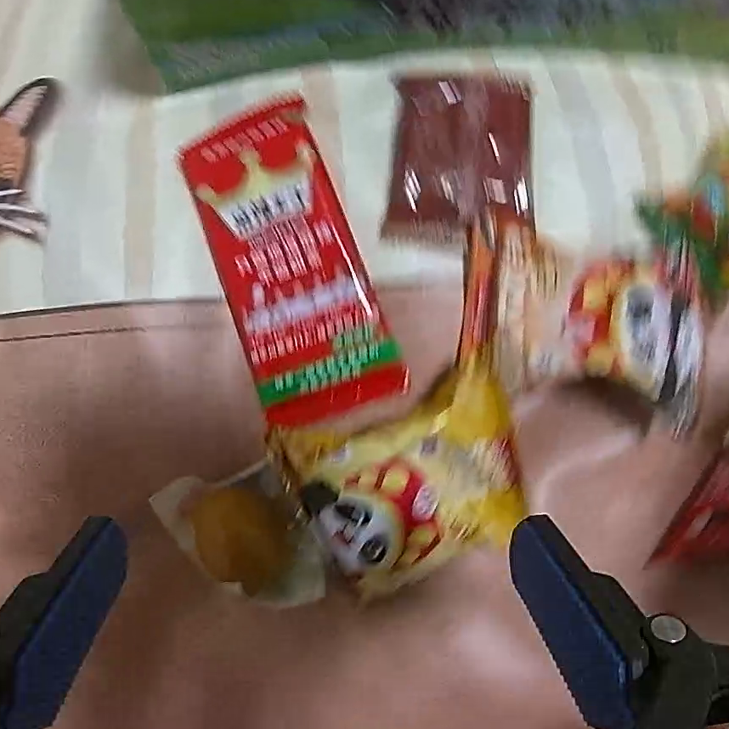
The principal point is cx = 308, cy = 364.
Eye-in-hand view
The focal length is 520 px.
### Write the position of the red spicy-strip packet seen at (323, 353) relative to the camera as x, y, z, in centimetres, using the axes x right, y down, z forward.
[0.3, -0.8, 19.3]

